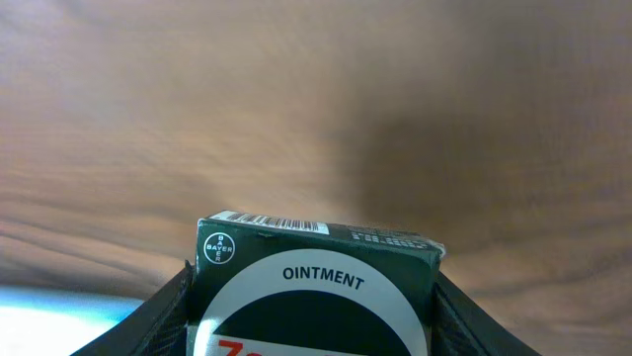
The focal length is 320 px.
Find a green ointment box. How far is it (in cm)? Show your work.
Pixel: (310, 288)
Endpoints: (194, 281), (430, 309)
Size in the image = sqrt((430 - 194)^2 + (309 - 281)^2) = 238 px
Actual size ≈ 5.8 cm
Depth = focal length * actual size / size in the image = 320 * 5.8 / 238 = 7.8 cm
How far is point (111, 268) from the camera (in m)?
0.221
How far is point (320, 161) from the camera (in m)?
0.204
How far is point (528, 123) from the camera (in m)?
0.183
